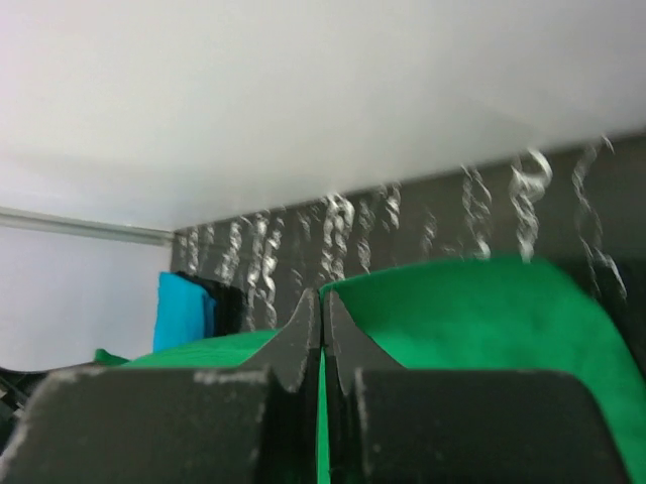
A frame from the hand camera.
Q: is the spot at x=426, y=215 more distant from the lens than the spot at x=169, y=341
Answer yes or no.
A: no
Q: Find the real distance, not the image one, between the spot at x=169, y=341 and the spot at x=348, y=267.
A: 16.9 in
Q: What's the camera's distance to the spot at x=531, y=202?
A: 11.9 in
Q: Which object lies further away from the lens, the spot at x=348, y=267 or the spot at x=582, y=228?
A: the spot at x=348, y=267
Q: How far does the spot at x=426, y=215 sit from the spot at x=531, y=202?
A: 3.7 in
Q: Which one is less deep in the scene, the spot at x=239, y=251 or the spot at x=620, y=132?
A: the spot at x=620, y=132
